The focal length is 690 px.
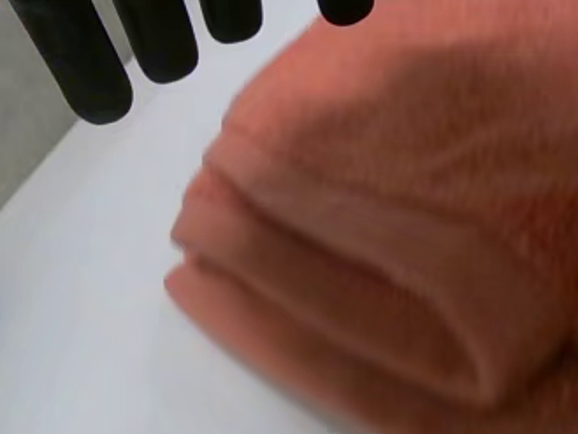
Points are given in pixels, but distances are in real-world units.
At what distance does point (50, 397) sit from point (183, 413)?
3.49 inches

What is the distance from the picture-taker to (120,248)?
1.069ft

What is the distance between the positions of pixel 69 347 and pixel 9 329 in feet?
0.255

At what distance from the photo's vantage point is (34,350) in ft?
1.042

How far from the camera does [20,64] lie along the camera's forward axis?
1.910ft

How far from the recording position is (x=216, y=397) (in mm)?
208

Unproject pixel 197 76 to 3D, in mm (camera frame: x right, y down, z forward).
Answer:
(-56, -86, 423)

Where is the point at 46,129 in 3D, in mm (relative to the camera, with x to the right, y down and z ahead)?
(-207, -76, 600)

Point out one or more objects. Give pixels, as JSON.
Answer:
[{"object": "towel", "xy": [433, 287]}]

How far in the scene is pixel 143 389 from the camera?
23.6 cm

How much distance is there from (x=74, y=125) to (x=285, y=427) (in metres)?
0.484

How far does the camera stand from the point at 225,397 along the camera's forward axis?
20.6 cm

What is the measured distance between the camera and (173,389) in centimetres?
22.5

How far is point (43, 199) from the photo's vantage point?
49.2 centimetres
